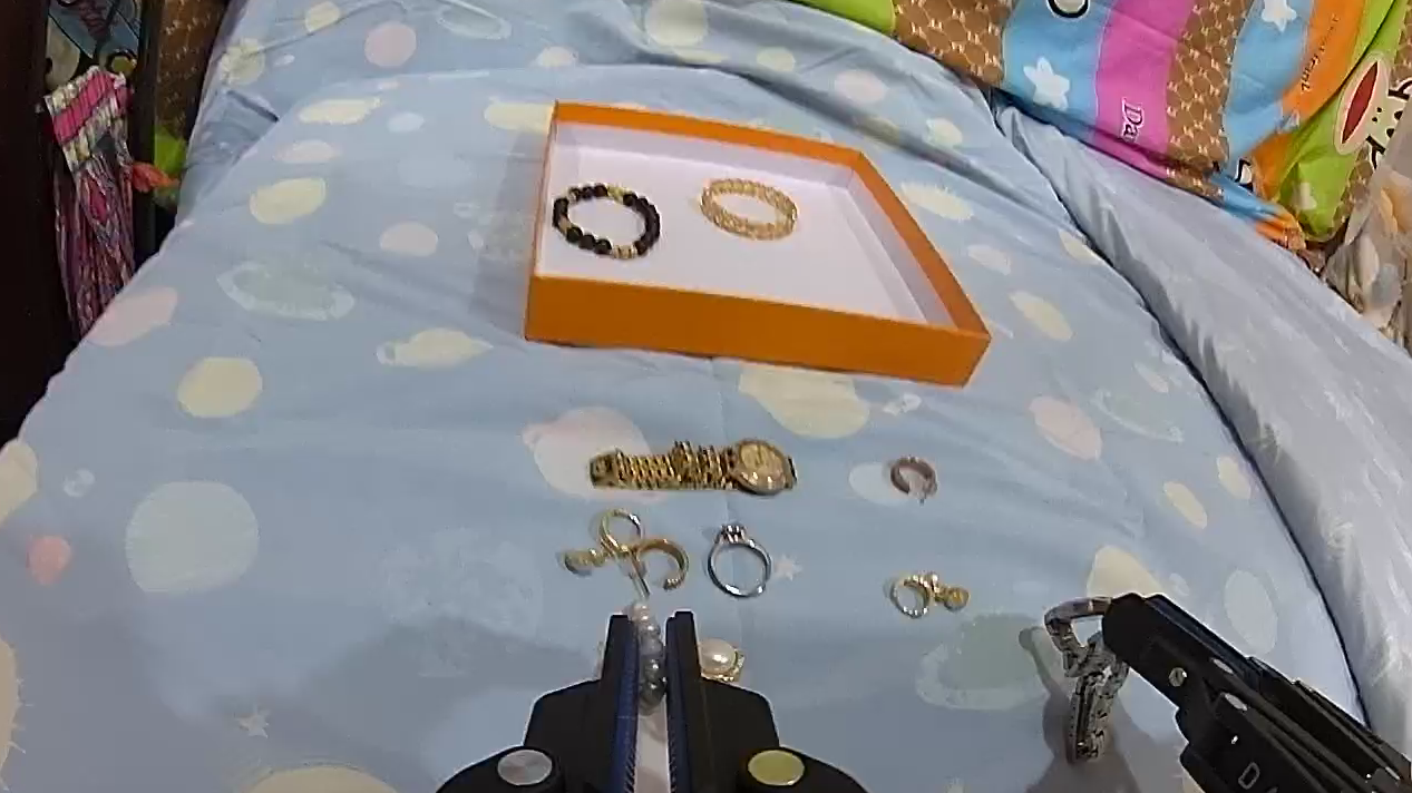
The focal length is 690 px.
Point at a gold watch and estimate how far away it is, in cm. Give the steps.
Pixel: (751, 463)
Edge pixels: (590, 467), (794, 467)
Size in the image = 794 - 590 = 204 px
Real size ~ 7.3 cm
Distance from the camera = focal length * real size / size in the image = 690 * 7.3 / 204 = 24.7 cm
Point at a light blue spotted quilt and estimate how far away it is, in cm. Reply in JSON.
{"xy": [256, 569], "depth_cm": 18.2}
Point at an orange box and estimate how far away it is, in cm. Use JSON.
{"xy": [850, 253], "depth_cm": 37.0}
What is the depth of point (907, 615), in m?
0.212
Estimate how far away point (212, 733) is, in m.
0.146
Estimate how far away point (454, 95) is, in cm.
43.0
